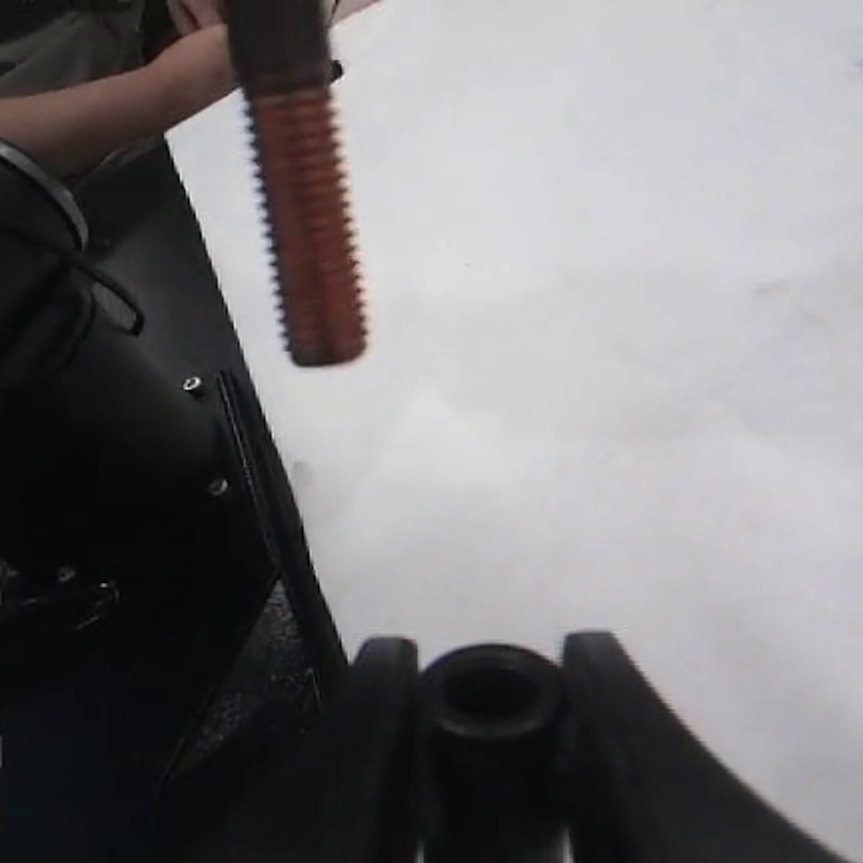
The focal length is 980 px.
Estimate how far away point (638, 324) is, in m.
0.389
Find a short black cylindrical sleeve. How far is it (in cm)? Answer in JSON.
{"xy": [496, 798], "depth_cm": 10.5}
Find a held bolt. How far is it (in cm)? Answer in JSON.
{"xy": [300, 220], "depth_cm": 10.3}
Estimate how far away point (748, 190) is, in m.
0.411
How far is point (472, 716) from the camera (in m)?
0.106
